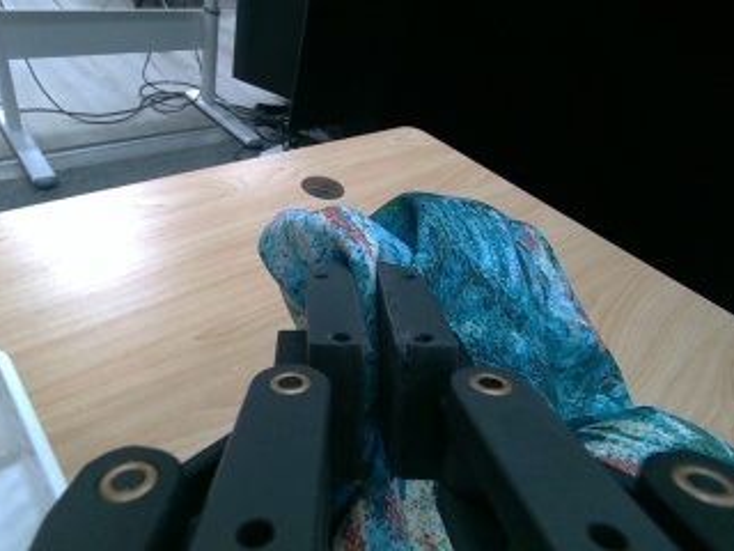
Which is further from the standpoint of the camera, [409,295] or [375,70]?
[375,70]

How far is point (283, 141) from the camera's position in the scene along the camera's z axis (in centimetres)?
196.9

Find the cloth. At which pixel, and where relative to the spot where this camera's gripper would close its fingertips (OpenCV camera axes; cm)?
[496,276], offset (3.5, -0.7, 1.9)

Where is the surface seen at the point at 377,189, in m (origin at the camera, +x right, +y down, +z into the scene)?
(0.011, -0.100, 0.584)

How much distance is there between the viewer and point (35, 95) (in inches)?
72.27

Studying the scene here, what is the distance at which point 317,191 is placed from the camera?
1.805ft

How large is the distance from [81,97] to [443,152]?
182.8 cm

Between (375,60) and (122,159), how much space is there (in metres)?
0.913

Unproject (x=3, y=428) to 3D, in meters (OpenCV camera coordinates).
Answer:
(-0.190, 0.080, 0.242)

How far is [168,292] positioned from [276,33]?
1.728 meters

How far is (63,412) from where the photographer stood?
28.4 centimetres

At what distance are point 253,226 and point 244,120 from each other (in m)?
1.722

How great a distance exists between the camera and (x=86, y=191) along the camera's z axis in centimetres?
145.7

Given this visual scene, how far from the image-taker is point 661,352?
1.546 feet

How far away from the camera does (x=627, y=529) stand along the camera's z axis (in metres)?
0.051

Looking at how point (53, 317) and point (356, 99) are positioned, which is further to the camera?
point (356, 99)

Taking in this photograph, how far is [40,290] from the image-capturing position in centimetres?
34.9

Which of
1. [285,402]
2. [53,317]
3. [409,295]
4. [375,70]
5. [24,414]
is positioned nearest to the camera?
[285,402]
